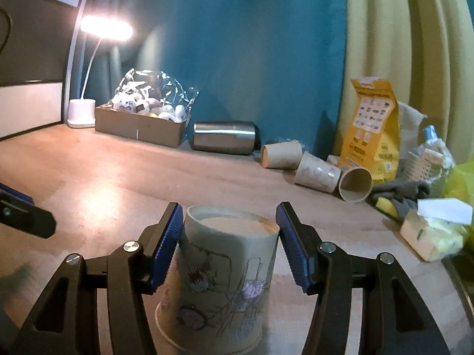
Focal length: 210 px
### I need the width of the paper cup at pixel 314,173. (in cm)
6

### In this picture, how far from the camera is the plastic bag at pixel 145,93? (in cm)
52

